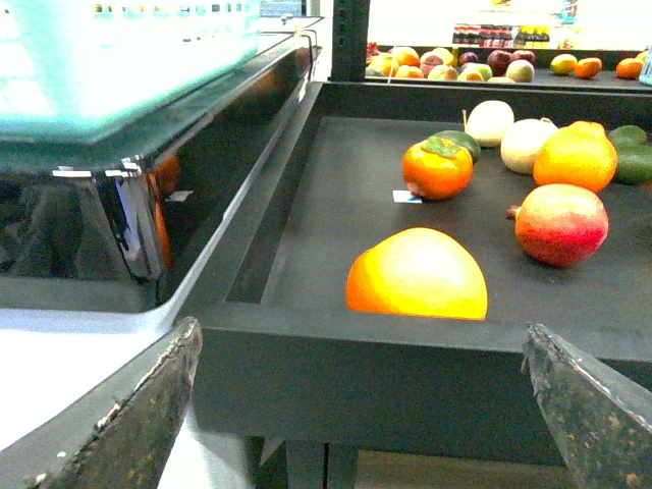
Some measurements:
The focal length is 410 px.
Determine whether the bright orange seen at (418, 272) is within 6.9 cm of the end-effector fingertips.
No.
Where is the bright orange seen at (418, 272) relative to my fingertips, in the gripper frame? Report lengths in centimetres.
right by 4.6; down by 6.2; forward by 12.1
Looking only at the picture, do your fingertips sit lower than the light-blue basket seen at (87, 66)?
Yes.
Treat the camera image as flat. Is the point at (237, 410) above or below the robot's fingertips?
Below.
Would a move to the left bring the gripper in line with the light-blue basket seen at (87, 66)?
Yes.
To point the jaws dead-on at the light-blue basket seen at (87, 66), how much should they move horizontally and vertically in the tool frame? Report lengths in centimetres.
left by 11.1; up by 5.0
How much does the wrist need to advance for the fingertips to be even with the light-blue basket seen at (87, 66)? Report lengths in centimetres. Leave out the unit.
11.2
